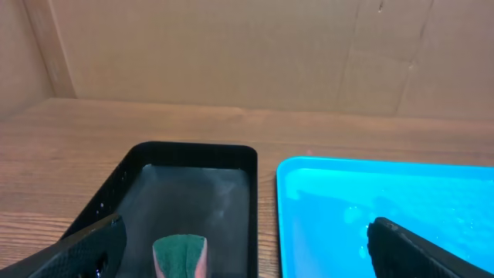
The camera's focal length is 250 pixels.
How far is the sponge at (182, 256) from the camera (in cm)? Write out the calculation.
Real size ~ 4.9 cm
Edges: (153, 256), (206, 256)
Size in pixels = 206 - 153 = 53 px
Distance = focal length * real size / size in pixels = 250 * 4.9 / 53 = 23.1 cm
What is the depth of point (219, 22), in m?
0.538
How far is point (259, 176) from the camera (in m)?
0.391
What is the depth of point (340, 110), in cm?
61.5
